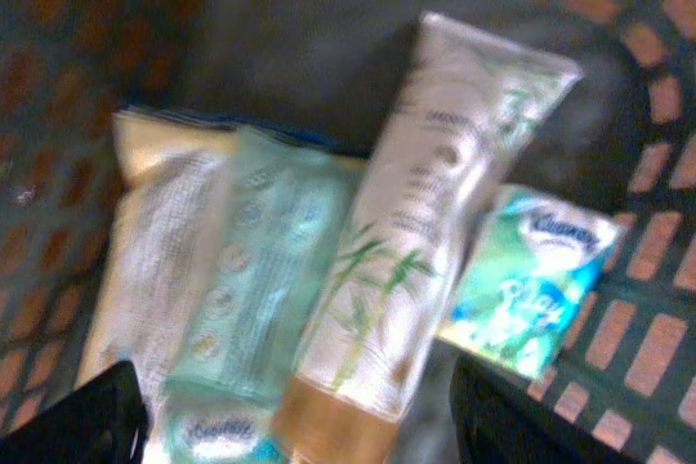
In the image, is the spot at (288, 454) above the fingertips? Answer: No.
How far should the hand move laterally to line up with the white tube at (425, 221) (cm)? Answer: 5.1 centimetres to the right.
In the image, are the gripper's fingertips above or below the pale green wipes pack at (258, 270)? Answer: Below.
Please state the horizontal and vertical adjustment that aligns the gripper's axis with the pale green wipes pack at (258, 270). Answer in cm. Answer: 1.8 centimetres to the left, then 2.9 centimetres down.
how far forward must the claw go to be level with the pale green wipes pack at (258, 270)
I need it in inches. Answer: 3.8 inches.
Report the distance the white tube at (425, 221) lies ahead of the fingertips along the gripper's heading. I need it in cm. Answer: 8.1 centimetres.
